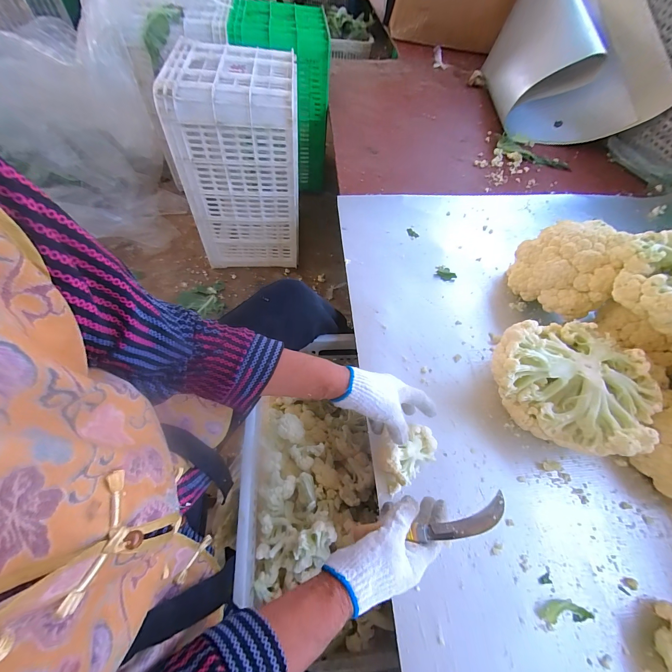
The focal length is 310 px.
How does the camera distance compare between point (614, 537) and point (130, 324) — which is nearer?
point (130, 324)

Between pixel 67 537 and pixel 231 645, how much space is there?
0.616ft

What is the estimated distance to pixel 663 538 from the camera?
1.409 feet

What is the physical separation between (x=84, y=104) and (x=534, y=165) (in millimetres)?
1407

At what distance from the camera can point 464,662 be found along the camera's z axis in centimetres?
36.2

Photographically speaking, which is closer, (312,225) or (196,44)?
(196,44)

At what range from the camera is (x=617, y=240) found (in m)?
0.529

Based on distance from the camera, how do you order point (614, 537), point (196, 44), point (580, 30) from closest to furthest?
point (614, 537) < point (196, 44) < point (580, 30)

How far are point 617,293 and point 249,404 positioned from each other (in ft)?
1.891

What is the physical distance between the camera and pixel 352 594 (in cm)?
28.9

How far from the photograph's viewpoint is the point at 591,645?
369mm

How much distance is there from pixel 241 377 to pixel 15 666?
0.236 metres

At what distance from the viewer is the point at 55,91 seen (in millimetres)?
950

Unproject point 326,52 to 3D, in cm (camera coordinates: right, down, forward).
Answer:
(-2.7, -85.1, 91.9)

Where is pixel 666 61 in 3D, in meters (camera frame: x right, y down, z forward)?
(0.971, -0.808, 0.900)

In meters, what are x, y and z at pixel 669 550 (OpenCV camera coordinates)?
(0.460, 0.295, 0.422)

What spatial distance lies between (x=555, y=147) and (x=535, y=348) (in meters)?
0.922

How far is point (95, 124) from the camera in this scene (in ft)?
3.314

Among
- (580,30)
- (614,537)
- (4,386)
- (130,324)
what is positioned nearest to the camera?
(4,386)

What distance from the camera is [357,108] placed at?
1037 millimetres

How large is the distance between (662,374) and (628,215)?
21.79 inches

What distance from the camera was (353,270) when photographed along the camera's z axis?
662 mm

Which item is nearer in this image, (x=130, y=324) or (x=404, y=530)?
(x=130, y=324)
